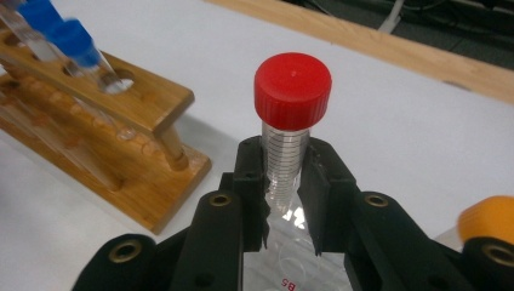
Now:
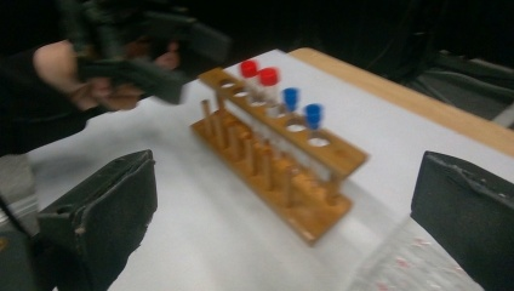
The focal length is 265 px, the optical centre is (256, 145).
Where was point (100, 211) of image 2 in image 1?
on the gripper
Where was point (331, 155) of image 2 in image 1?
[135, 103]
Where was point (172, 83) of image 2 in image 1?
moved
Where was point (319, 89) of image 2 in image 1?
[172, 15]
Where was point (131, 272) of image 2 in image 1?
out of view
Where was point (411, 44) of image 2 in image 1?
out of view
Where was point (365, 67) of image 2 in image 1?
out of view
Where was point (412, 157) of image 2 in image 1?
hidden
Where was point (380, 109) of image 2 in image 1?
[247, 29]
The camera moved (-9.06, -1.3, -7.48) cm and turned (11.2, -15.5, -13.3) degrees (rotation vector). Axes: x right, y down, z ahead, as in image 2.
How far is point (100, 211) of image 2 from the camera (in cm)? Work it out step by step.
In image 1: it moves with the camera, so can't triangulate
Depth by eye ≈ 6.1 cm
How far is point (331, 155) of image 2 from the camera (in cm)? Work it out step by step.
In image 1: (135, 103)
Lens distortion: small
Without the rotation = (135, 103) rotated by (-11.2, 15.5, 13.3) degrees = (221, 140)
Shift in x = 221 - 331 = -110 px
Pixels from centre = 221 - 256 = -35 px
Depth = (focal length * move right - pixels from centre * move ahead) / shift = (265 * (-9.06) - (-35) * (-7.48)) / (-110) = (-2400.9 - 261.8) / (-110) = -2662.7 / (-110) = 24.2 cm
